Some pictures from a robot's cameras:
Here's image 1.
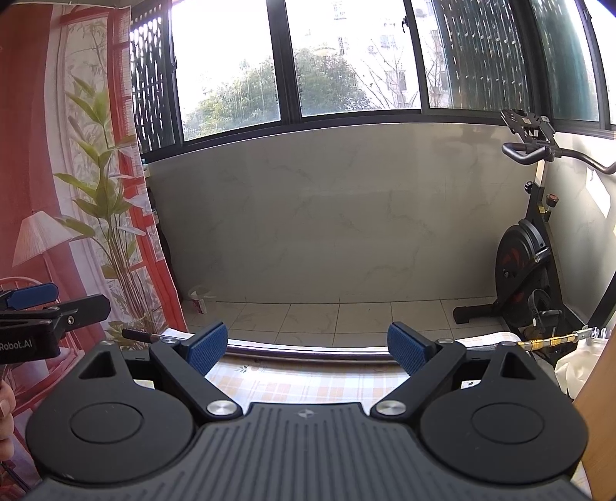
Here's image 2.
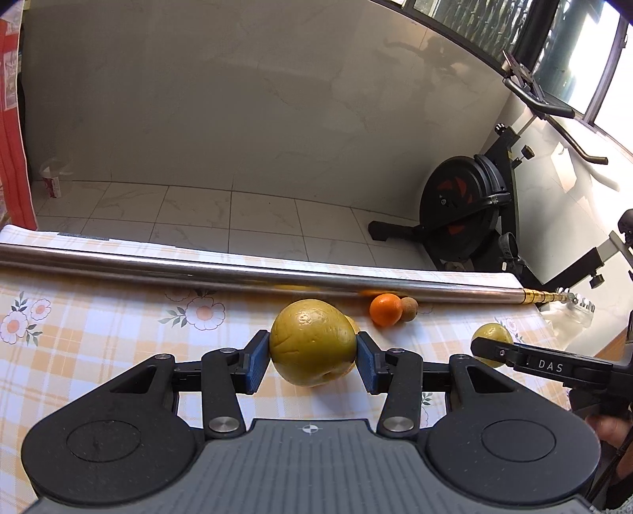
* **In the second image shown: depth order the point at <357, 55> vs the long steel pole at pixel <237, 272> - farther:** the point at <357, 55>
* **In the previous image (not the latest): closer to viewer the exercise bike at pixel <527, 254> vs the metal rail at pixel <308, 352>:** the metal rail
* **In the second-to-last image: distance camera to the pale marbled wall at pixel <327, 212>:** 4.9 ft
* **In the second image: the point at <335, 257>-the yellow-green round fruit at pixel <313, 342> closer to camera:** the yellow-green round fruit at pixel <313, 342>
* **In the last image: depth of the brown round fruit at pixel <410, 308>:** 1.1 ft
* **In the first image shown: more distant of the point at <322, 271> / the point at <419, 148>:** the point at <322, 271>
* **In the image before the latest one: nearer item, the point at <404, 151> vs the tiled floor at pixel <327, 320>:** the point at <404, 151>
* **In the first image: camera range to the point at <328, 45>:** 4.2 ft
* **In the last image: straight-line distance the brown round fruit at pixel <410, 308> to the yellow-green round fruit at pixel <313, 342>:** 0.8 ft
